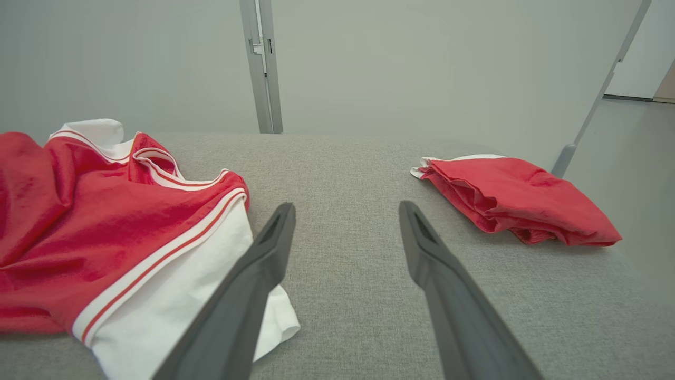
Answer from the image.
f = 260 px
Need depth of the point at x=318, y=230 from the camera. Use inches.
Around 10.4 inches.

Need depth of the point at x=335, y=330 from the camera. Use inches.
Around 7.5 inches.

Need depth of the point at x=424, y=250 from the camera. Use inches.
Around 3.1 inches.

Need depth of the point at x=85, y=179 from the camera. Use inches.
Around 10.3 inches.

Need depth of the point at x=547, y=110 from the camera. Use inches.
Around 29.4 inches.

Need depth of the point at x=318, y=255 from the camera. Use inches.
Around 9.5 inches.

